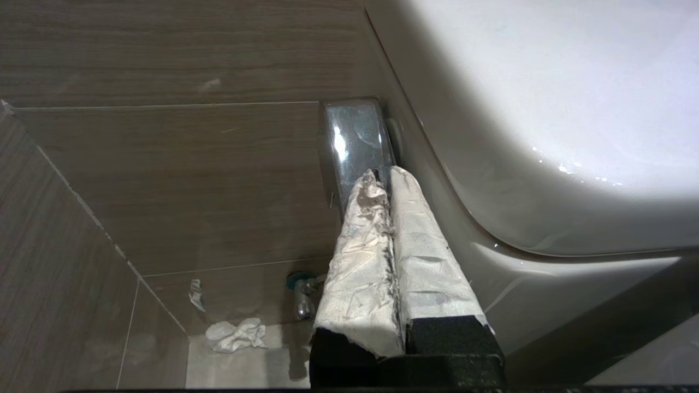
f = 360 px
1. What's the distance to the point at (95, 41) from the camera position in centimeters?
31.5
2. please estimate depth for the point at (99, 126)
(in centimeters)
38.0
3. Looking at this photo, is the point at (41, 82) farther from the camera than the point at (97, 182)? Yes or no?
no
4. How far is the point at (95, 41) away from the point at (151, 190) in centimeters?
20.3
